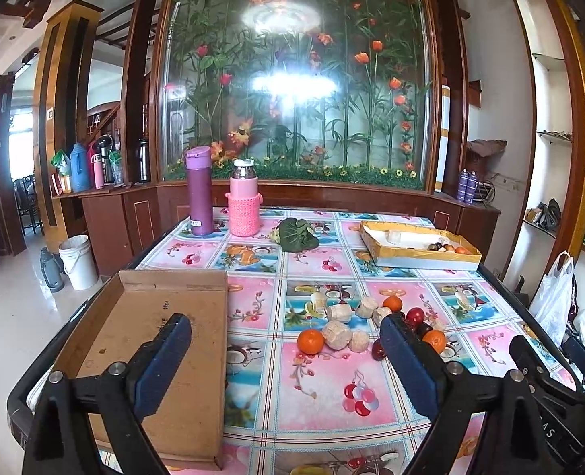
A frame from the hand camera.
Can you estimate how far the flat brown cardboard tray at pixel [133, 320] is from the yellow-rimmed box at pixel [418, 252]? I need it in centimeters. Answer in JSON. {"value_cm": 53.8}
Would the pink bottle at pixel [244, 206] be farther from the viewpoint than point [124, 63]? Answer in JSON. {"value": false}
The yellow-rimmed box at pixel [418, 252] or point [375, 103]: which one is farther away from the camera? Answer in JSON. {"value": "point [375, 103]"}
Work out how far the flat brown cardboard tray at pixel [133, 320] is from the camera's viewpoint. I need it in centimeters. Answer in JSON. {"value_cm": 29.7}
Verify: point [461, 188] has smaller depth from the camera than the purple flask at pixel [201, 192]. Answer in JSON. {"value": false}
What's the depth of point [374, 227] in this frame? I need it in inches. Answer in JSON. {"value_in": 25.6}
